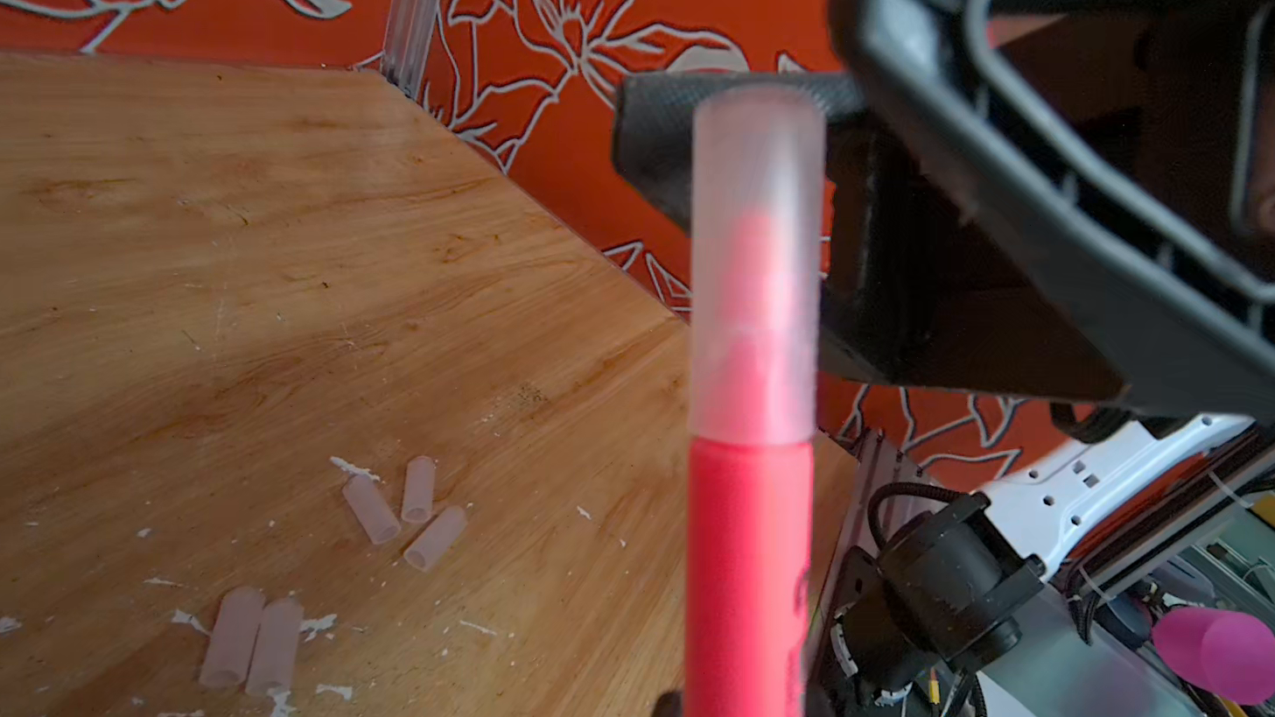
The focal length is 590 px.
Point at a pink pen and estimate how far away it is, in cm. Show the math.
Position in the image: (727, 568)
Opposite edges: (689, 506), (811, 509)
Apparent size = √((811 - 689)² + (509 - 506)²) = 122 px
True size ≈ 1.3 cm
Depth = focal length × true size / apparent size = 590 × 1.3 / 122 = 6.3 cm
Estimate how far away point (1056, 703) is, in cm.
53.2
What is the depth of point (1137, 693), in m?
0.61
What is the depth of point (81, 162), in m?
0.40
